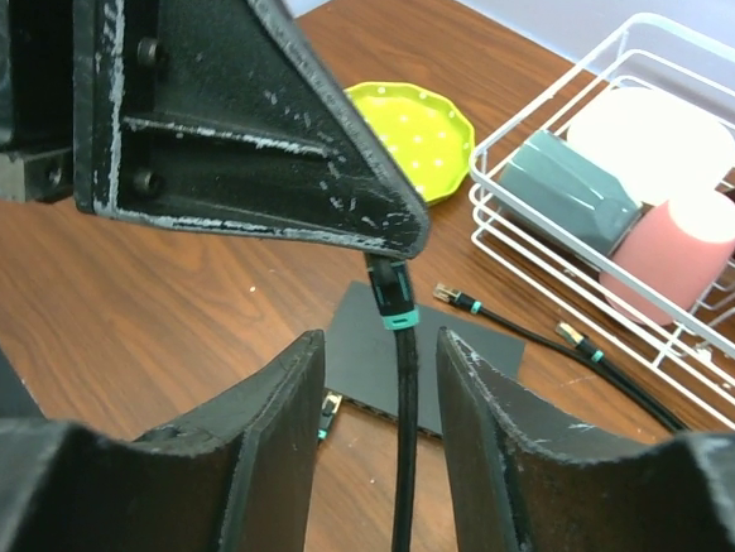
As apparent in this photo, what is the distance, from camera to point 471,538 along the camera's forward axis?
0.087m

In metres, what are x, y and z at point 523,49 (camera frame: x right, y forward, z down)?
(0.208, 0.653, -0.301)

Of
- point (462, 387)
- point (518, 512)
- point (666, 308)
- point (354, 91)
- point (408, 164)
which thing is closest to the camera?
point (518, 512)

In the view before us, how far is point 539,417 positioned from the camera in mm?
80

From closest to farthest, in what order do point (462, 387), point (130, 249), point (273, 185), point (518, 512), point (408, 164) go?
point (518, 512) < point (462, 387) < point (273, 185) < point (130, 249) < point (408, 164)

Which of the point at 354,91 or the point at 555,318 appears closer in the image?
the point at 555,318

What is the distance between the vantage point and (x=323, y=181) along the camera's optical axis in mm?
130

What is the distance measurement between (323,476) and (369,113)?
0.396 meters

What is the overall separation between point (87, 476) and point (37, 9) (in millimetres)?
102

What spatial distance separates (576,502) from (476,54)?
2.256 feet

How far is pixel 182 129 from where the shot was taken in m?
0.117

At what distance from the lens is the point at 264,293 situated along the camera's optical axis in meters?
0.465

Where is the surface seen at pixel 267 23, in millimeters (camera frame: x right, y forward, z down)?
(-23, 113, -57)

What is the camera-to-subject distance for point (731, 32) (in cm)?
49.0

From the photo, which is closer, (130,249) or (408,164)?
(130,249)

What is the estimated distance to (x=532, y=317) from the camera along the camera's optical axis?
44.7cm

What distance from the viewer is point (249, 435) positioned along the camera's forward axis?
72 mm

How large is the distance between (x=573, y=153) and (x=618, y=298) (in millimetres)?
131

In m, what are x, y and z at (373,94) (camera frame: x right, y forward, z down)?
(0.007, 0.585, -0.214)

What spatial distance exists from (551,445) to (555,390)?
380 millimetres

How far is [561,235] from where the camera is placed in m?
0.358

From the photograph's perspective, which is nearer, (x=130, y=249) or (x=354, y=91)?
(x=130, y=249)

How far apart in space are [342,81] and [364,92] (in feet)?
0.181
